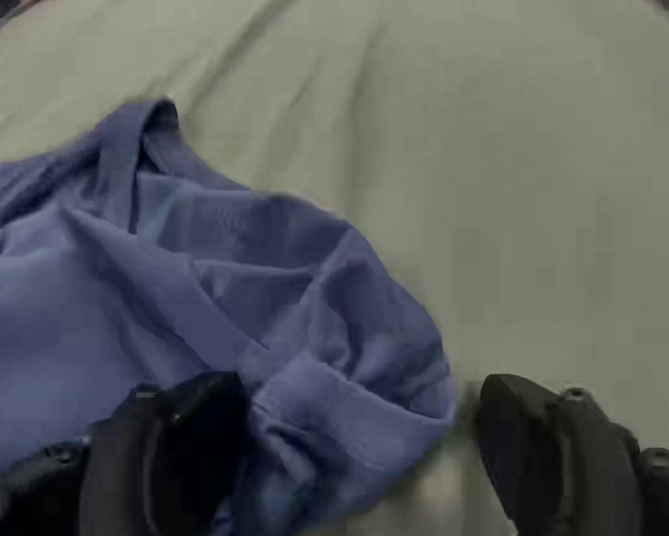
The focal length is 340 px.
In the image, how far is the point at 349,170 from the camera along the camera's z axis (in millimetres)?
120

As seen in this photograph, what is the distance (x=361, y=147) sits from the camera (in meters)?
0.124

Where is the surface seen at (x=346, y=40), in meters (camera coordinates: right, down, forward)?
(0.004, -0.124, 0.158)

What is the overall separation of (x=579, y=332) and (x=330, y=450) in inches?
3.36

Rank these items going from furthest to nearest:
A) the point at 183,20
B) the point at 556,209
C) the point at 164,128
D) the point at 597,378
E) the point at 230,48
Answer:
the point at 183,20 → the point at 230,48 → the point at 164,128 → the point at 556,209 → the point at 597,378

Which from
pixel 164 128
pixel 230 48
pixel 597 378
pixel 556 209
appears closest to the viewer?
pixel 597 378

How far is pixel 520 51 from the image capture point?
0.483 feet

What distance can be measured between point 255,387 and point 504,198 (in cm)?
10.6

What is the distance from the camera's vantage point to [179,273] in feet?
0.352

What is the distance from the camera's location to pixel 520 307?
0.312ft

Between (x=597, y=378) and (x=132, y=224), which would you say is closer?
(x=597, y=378)

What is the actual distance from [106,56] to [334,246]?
9.60 inches

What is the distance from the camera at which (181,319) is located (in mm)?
105

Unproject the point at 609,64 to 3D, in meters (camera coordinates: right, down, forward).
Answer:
(0.177, -0.128, 0.142)

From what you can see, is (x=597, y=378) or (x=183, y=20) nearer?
(x=597, y=378)

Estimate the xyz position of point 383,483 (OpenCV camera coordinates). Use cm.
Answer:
(1.2, 6.3, 8.6)

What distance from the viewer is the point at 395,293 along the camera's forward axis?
3.99 inches

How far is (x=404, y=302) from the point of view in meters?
0.100

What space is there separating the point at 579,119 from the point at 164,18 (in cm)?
30.0

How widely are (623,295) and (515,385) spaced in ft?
0.188

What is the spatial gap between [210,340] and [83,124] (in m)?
0.157

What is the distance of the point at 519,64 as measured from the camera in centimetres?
14.2

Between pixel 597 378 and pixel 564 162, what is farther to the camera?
pixel 564 162
